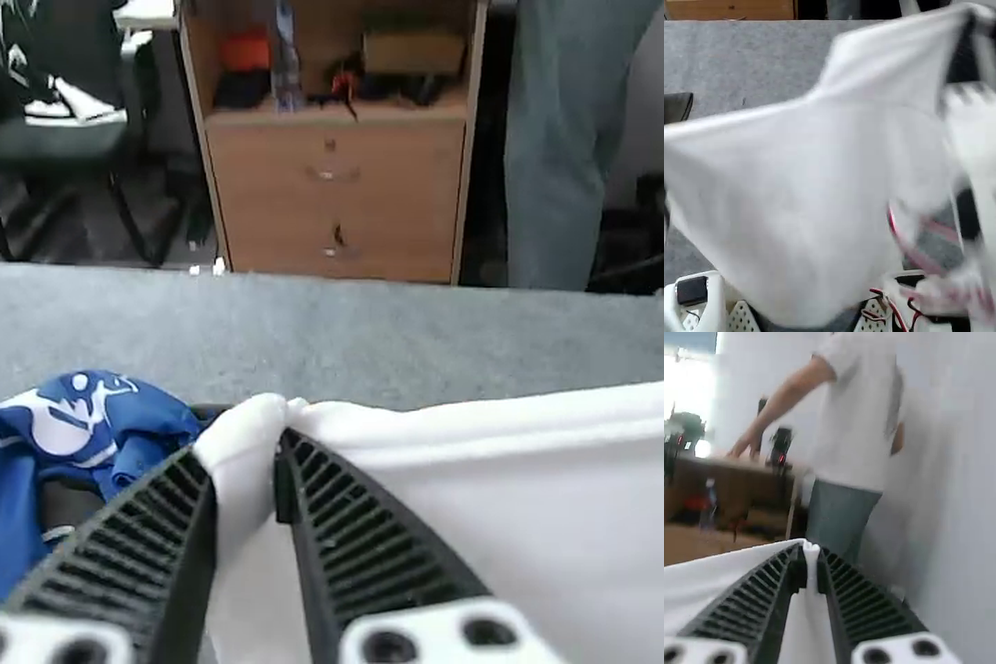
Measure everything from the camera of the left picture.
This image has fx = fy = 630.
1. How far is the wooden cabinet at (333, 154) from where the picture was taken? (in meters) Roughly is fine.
1.2 m
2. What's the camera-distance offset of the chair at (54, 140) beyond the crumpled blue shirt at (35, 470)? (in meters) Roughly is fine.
1.3 m
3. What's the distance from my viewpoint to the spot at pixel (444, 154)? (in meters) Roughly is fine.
1.2 m
